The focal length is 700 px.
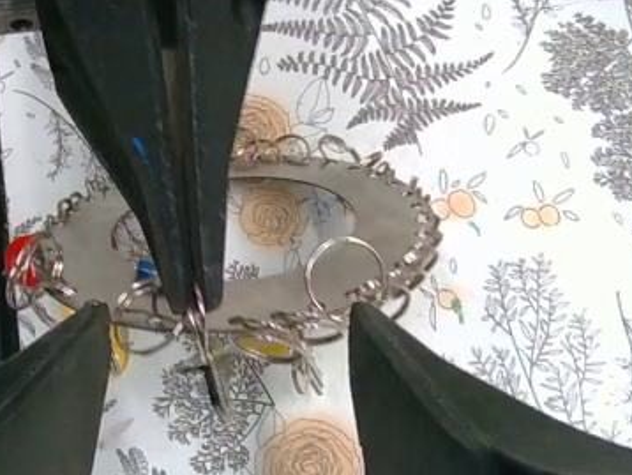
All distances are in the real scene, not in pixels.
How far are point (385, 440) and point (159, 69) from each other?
8.7 centimetres

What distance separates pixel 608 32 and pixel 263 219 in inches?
7.27

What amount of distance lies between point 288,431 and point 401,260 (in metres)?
0.099

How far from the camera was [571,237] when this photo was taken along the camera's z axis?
0.305 metres

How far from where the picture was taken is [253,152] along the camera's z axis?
12.02 inches

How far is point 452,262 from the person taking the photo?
299 millimetres

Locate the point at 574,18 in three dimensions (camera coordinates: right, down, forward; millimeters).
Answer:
(121, -103, 340)

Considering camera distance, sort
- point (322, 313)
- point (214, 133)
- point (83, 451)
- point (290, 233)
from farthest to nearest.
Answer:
point (290, 233)
point (322, 313)
point (214, 133)
point (83, 451)

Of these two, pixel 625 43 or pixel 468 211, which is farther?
pixel 625 43

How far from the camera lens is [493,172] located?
31.3cm

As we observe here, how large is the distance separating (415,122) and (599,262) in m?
0.097

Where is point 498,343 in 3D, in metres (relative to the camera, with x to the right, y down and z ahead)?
(0.073, 0.042, 0.289)

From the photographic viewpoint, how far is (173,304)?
0.569ft

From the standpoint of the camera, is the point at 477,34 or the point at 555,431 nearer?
the point at 555,431

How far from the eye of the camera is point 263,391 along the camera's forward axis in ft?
0.914

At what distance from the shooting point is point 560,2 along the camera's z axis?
34.3cm

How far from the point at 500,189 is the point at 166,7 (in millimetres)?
202

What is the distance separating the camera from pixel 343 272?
20.7cm

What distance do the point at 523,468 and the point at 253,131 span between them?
0.262 metres

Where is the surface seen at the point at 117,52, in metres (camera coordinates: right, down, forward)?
(-0.041, -0.038, 0.138)

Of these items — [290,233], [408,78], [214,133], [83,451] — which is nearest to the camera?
[83,451]

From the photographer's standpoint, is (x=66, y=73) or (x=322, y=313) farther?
(x=322, y=313)

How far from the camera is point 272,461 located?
0.270 m
